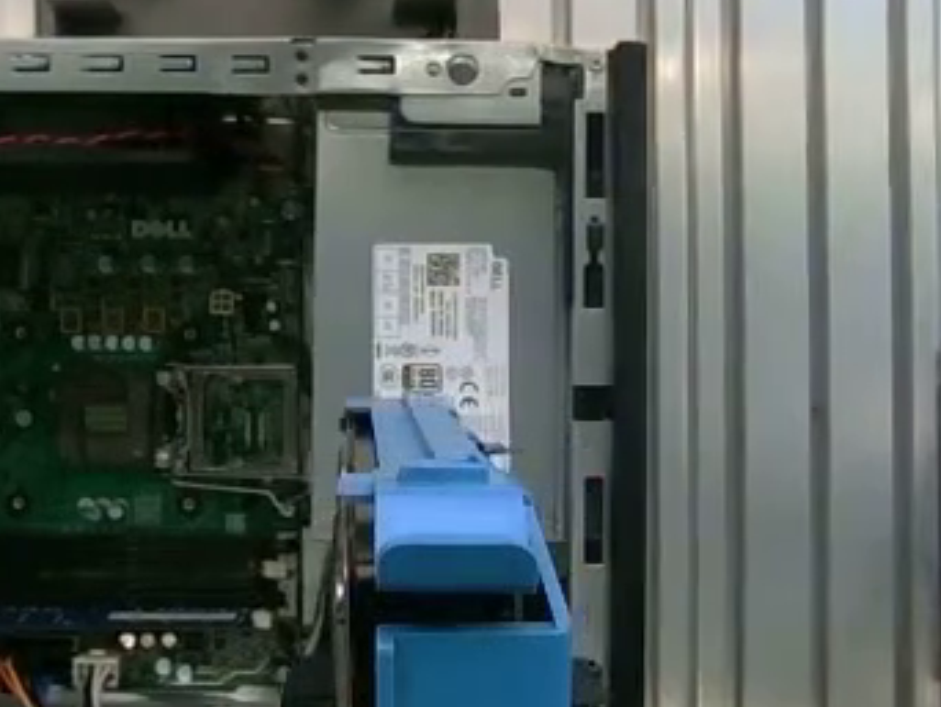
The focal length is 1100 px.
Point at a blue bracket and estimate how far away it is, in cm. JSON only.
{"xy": [469, 694], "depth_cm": 11.3}
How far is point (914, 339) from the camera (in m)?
0.509
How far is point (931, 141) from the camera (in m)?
0.511
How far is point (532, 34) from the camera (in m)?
0.508
